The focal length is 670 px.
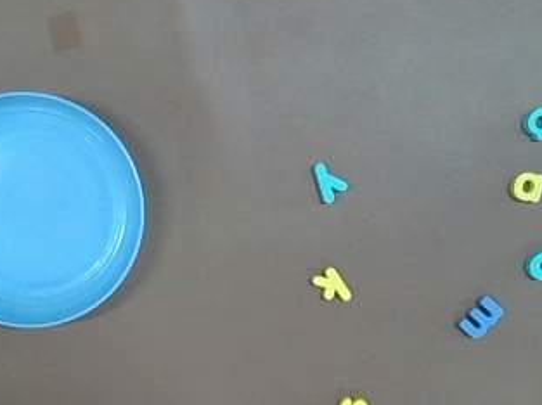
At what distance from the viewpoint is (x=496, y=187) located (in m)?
0.62

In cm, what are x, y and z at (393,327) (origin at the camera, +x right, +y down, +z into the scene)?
(10.9, 11.4, 61.7)

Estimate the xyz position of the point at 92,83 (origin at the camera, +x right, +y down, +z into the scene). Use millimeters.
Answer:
(-151, -101, 564)

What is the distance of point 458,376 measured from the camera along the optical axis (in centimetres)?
62.9

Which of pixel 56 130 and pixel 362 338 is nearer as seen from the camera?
pixel 56 130

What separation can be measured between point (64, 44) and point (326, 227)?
274 millimetres

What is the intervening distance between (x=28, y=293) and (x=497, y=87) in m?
0.44

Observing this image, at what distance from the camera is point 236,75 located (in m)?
0.58

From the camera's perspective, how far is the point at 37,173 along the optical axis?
556 mm

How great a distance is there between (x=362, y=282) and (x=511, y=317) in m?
0.14

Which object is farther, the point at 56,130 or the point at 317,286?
the point at 317,286

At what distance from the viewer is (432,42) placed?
605 millimetres

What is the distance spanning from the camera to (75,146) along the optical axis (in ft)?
1.83

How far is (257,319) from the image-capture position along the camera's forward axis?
597mm

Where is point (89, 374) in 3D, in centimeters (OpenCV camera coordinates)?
(-16.2, 15.4, 57.7)

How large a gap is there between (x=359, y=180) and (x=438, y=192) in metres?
0.07

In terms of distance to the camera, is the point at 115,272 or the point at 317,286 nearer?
the point at 115,272

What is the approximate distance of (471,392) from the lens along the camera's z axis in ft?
2.07

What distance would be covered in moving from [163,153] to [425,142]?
0.741 feet

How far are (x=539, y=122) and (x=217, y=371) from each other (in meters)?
0.35

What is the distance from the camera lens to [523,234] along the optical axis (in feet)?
2.06
